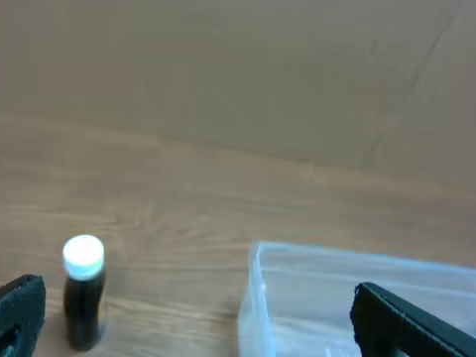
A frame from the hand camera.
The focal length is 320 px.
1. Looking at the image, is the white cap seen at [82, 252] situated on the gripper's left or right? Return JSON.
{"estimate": "left"}
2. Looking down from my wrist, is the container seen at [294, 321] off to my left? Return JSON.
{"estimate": false}
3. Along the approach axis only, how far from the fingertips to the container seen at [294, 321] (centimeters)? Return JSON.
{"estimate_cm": 17.6}
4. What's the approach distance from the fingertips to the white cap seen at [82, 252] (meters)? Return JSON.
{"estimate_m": 0.123}
